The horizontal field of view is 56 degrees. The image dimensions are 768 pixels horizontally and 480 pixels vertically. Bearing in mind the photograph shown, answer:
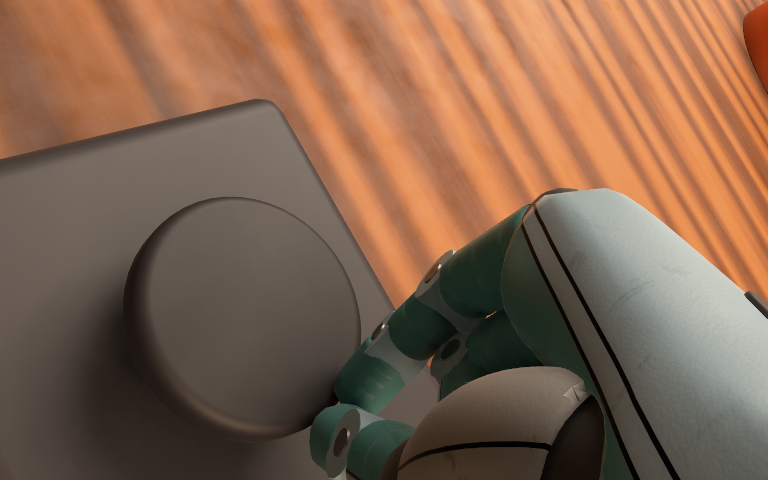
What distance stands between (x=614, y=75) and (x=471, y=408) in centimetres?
55.5

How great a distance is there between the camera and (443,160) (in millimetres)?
422

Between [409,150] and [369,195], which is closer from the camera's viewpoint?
[369,195]

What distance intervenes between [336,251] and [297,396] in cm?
7.6

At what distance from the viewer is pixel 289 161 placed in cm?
26.2

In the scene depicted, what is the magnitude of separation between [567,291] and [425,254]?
0.269 meters

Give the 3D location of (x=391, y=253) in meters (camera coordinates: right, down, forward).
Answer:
(0.004, 0.007, 0.367)

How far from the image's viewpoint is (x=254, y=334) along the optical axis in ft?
0.633

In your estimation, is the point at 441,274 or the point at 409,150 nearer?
the point at 441,274

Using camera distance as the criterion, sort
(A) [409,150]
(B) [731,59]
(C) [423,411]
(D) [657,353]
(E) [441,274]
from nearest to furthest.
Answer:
(D) [657,353] → (E) [441,274] → (C) [423,411] → (A) [409,150] → (B) [731,59]

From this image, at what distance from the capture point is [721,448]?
7.6 cm

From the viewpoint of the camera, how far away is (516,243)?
0.443 feet

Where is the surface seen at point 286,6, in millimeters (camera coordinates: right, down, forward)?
(-53, -127, 393)

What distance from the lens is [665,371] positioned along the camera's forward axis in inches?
3.47

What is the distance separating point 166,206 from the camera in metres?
0.225

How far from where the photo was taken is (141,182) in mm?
223

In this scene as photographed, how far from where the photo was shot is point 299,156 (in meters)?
0.266

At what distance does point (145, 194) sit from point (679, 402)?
17.9 centimetres

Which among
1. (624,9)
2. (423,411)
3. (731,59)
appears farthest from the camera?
(731,59)

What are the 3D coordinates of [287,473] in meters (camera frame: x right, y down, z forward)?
(-0.029, 0.069, 0.214)

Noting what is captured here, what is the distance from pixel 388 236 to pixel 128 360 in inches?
7.48

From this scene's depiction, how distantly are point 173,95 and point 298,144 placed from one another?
0.288 feet

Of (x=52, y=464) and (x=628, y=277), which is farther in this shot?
(x=52, y=464)
